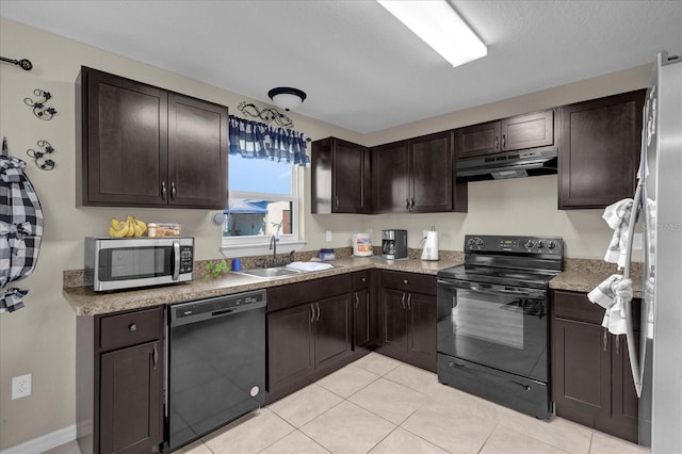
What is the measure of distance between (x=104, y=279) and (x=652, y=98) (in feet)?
8.71

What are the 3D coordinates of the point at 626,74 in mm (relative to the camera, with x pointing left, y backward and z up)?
(-2150, -2475, 1154)

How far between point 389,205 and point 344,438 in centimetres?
227

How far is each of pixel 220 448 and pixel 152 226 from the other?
1429mm

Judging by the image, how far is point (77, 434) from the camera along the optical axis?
205 cm

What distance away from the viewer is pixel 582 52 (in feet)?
7.30

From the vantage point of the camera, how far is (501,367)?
2.42 m

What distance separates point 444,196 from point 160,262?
2460 millimetres

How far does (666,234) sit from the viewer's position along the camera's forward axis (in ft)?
3.37

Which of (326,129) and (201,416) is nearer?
(201,416)

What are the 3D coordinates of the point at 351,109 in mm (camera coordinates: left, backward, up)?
(-103, -3342, 1200)

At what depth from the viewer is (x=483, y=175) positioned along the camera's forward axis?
2.96 meters

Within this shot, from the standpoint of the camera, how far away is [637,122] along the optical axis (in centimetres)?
219

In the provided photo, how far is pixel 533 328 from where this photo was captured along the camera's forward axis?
7.43ft

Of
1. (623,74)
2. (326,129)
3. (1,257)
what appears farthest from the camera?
(326,129)

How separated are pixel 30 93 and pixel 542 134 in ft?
11.4

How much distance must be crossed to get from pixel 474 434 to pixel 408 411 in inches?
17.4

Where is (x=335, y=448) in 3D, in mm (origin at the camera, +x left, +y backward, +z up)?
(35, -1957, -1319)

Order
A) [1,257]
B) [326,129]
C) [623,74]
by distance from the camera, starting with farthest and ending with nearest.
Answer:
1. [326,129]
2. [623,74]
3. [1,257]

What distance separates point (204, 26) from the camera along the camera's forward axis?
1.94m

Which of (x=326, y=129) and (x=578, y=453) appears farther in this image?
(x=326, y=129)

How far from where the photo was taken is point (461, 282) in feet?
8.51
